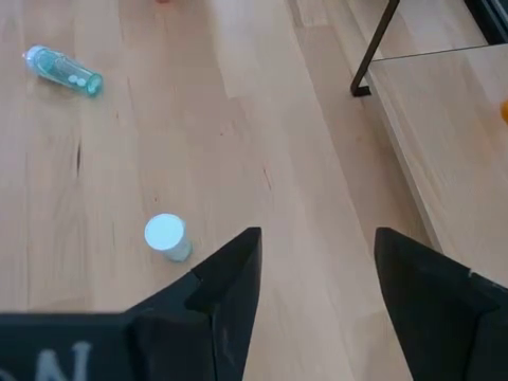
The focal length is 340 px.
the round white cap at (164, 229) grip opening: 1.0 in
